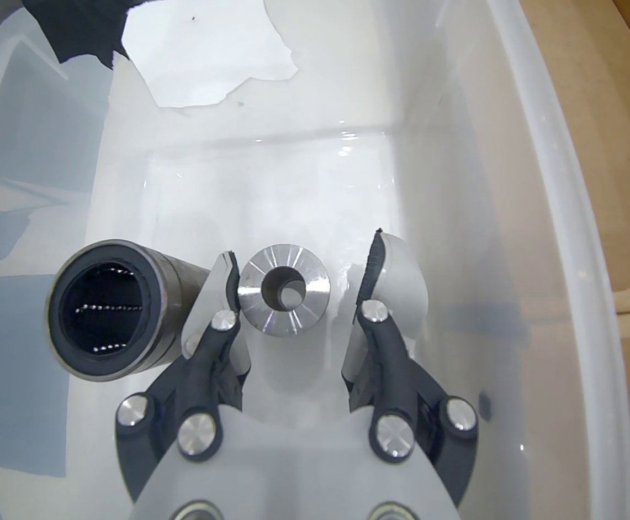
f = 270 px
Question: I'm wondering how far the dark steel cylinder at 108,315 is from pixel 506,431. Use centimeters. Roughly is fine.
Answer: about 15 cm

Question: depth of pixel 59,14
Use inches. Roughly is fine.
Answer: about 4 in

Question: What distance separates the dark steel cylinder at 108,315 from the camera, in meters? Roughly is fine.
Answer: about 0.11 m

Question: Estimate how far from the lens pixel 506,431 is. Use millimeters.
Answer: about 82 mm

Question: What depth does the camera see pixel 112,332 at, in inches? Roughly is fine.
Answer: about 4 in

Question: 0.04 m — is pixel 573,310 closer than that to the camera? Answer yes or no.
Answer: no

